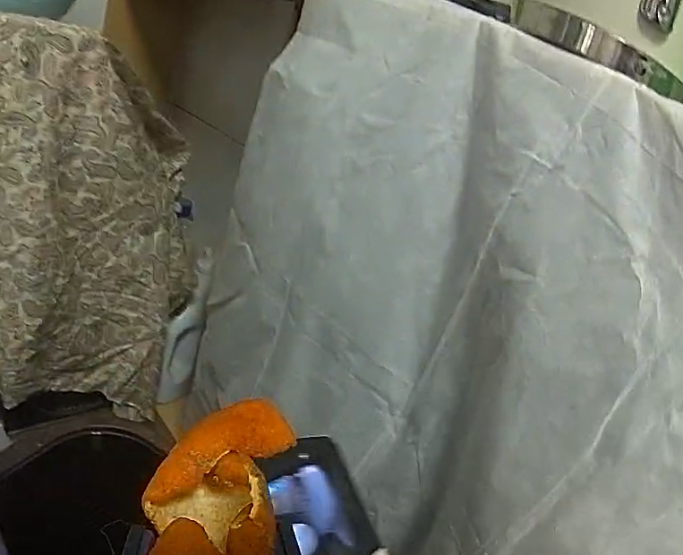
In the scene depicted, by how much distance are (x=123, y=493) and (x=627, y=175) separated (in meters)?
0.475

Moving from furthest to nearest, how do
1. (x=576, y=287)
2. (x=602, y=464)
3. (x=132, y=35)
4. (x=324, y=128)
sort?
1. (x=132, y=35)
2. (x=324, y=128)
3. (x=576, y=287)
4. (x=602, y=464)

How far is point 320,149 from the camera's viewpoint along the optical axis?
20.74 inches

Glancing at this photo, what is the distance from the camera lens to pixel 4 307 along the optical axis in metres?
0.641

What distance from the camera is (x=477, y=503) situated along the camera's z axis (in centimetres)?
39.5

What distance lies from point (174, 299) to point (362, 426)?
1.578 feet

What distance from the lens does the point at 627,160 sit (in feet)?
1.143

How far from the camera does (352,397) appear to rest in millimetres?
525

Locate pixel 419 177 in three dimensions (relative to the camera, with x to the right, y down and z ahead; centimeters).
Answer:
(6.9, -8.8, 47.3)

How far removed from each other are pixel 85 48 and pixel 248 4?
17.59 inches

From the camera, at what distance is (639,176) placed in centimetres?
34.3

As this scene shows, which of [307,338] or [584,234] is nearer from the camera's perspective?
[584,234]

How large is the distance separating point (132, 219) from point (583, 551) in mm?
698

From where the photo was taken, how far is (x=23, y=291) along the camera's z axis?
647 mm

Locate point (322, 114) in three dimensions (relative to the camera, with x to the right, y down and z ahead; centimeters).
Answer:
(-1.2, -16.1, 52.7)

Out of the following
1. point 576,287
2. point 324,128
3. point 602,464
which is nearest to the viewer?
point 602,464

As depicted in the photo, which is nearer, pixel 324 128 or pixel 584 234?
pixel 584 234

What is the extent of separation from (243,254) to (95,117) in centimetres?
27.6

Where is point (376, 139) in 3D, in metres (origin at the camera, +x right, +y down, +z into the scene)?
(0.035, -0.126, 0.492)

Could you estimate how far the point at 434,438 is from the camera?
47.2 cm

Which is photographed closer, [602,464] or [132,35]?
[602,464]

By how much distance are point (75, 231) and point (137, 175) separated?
117 mm

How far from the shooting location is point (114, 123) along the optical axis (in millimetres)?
676
